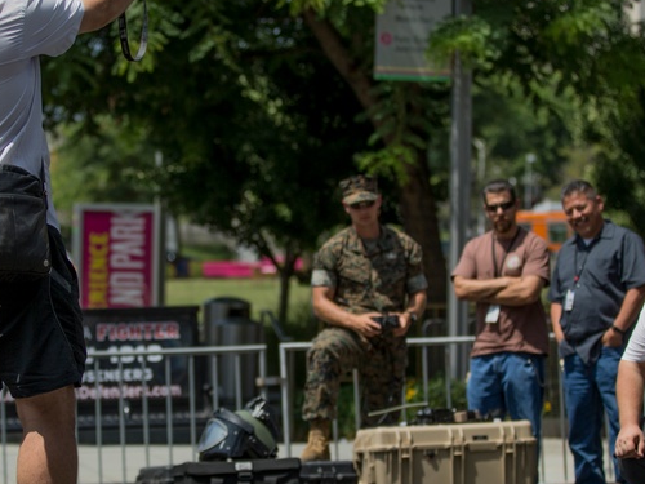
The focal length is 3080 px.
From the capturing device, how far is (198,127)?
3314 cm

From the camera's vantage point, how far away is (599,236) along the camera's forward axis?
17054mm

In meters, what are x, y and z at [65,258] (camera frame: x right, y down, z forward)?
(-0.76, 0.05, 9.04)

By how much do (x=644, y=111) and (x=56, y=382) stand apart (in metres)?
28.3

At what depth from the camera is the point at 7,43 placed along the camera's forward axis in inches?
345

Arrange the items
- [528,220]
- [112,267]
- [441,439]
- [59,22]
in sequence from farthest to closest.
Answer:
[528,220] > [112,267] > [441,439] > [59,22]

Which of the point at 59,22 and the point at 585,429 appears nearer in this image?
the point at 59,22

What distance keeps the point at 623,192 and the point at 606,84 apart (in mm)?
14926

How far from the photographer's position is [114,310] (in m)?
26.5

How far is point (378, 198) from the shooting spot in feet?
60.7

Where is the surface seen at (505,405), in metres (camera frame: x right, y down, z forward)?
(1.04, 0.94, 17.60)

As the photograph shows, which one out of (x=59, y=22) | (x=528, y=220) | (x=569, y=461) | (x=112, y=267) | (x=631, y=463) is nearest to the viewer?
(x=59, y=22)

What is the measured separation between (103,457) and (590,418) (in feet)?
22.1

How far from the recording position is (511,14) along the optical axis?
83.1ft

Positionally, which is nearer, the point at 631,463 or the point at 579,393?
the point at 631,463

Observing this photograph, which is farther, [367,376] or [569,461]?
[569,461]

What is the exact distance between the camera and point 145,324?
87.7ft

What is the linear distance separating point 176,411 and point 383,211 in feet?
42.3

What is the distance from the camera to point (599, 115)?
36.8m

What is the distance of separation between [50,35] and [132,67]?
17640 mm

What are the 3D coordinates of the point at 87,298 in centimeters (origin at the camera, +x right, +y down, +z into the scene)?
(-244, 59, 3191)

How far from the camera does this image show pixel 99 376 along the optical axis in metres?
20.7

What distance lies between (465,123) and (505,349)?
771 centimetres
